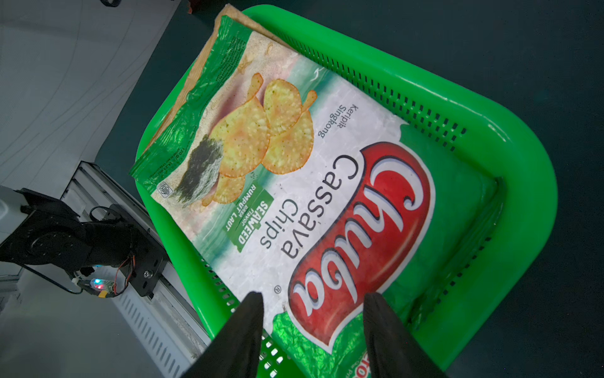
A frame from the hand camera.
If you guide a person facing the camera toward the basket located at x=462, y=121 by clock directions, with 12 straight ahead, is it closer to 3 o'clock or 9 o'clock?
9 o'clock

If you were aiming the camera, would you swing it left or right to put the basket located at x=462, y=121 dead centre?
right

